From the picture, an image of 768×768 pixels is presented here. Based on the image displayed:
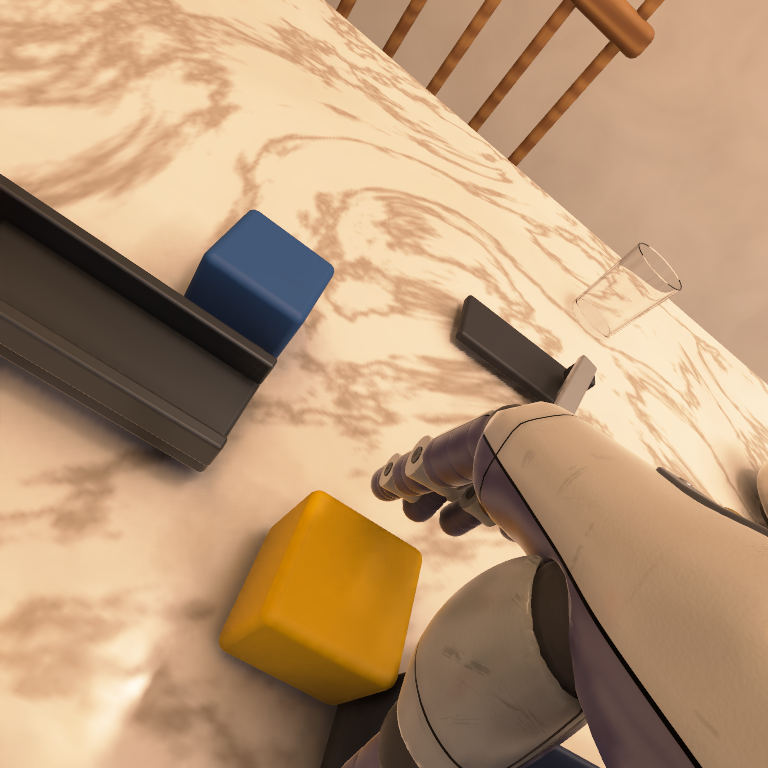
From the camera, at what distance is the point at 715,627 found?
0.07 metres

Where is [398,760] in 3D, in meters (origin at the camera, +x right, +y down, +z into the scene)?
(0.003, 0.074, 0.105)

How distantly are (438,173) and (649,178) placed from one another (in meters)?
2.03

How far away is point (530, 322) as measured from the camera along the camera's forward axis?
539 millimetres

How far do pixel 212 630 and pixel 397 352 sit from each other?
0.739 feet

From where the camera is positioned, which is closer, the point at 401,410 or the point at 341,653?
the point at 341,653

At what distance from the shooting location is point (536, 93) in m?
2.14

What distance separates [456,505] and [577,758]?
114mm

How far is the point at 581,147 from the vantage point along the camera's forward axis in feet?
7.31

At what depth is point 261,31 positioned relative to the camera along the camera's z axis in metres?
0.56

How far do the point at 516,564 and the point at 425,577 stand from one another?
0.688 feet

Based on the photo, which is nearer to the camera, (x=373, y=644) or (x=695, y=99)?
(x=373, y=644)

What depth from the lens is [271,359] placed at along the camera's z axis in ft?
0.88

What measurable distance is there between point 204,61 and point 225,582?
436 millimetres

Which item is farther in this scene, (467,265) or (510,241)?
(510,241)

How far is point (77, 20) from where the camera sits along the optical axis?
0.39m

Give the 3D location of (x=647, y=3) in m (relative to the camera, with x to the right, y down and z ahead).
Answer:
(0.405, -0.585, 0.823)

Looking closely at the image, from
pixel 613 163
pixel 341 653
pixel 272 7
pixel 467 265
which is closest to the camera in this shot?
pixel 341 653

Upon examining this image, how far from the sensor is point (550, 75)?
2.09 meters

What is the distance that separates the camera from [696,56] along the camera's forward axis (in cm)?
194.5

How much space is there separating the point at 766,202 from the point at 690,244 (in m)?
0.30

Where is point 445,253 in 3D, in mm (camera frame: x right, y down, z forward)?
(59, -126, 516)

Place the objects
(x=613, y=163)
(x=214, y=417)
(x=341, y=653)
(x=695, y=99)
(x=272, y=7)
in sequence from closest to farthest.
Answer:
(x=341, y=653) → (x=214, y=417) → (x=272, y=7) → (x=695, y=99) → (x=613, y=163)
